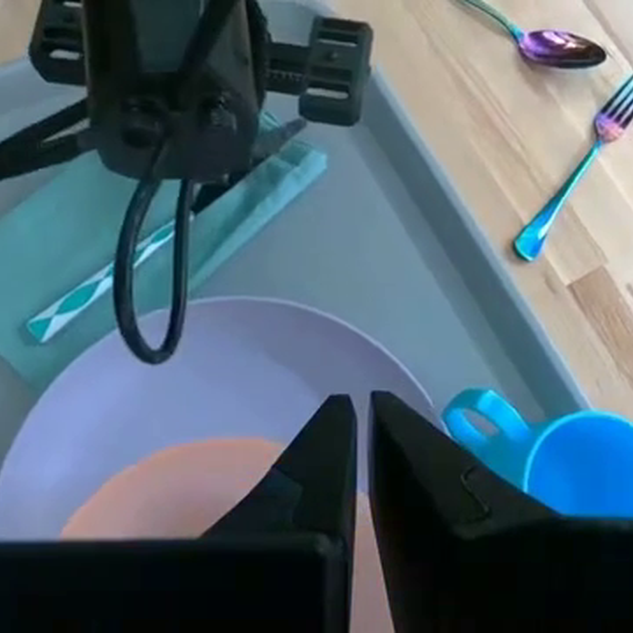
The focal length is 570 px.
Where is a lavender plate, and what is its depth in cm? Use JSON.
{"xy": [269, 354], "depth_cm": 34.8}
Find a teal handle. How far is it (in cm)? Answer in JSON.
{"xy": [535, 231], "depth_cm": 41.3}
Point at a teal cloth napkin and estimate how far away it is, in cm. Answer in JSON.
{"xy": [20, 264], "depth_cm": 34.5}
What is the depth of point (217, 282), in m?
0.365
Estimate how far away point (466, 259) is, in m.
0.389
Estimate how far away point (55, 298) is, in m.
0.342
